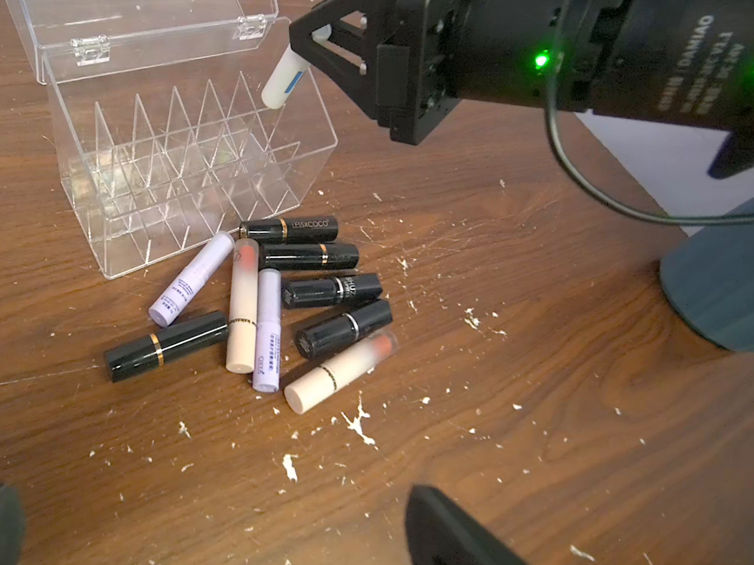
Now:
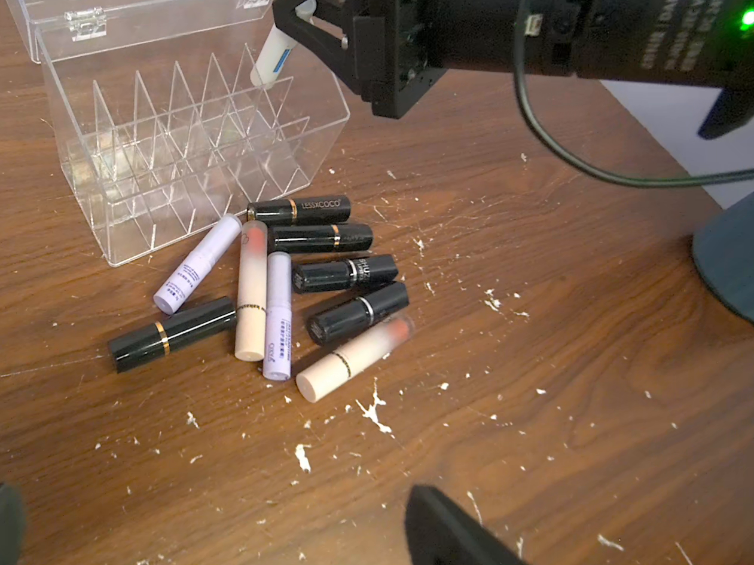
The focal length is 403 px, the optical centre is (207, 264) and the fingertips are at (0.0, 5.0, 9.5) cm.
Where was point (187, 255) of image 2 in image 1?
[181, 270]
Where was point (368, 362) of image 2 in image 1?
[353, 376]
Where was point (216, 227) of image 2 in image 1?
[210, 243]
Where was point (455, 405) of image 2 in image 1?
[436, 419]
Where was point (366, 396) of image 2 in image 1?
[351, 409]
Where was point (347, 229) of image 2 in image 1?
[334, 248]
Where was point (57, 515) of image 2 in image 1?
[51, 520]
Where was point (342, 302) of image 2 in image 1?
[330, 318]
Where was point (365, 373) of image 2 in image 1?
[350, 387]
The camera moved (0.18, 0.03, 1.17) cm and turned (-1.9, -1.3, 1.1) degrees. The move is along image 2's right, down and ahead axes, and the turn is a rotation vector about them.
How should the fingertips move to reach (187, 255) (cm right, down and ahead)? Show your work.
In image 1: (181, 270)
Lens distortion: small
Without the rotation = (181, 270) rotated by (1.9, 1.3, -1.1) degrees = (190, 257)
Disparity in x = 190 − 187 = 3 px, too small to triangulate
Depth ≈ 27.3 cm
Right of the camera = (x − centre x) × depth ÷ focal length = (187 − 207) × 27.3 ÷ 403 = -1.4 cm
Down from the camera = (y − centre y) × depth ÷ focal length = (255 − 264) × 27.3 ÷ 403 = -0.6 cm
From the fingertips = (right, down, depth) − fingertips = (-1.4, -0.6, 27.3) − (0.0, 5.0, 9.5) = (-1.4, -5.6, 17.8) cm
If I closed now, would that point be between the fingertips? no
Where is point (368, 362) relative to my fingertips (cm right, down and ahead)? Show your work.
In image 1: (353, 376)
Lens distortion: small
Without the rotation = (353, 376) rotated by (1.9, 1.3, -1.1) degrees = (364, 360)
Disparity in x = 364 − 368 = -4 px, too small to triangulate
Depth ≈ 26.3 cm
Right of the camera ≈ 10.5 cm
Down from the camera ≈ 5.9 cm
From the fingertips = (right, down, depth) − fingertips = (10.5, 5.9, 26.3) − (0.0, 5.0, 9.5) = (10.5, 0.9, 16.8) cm
If I closed now, would that point be between the fingertips? no
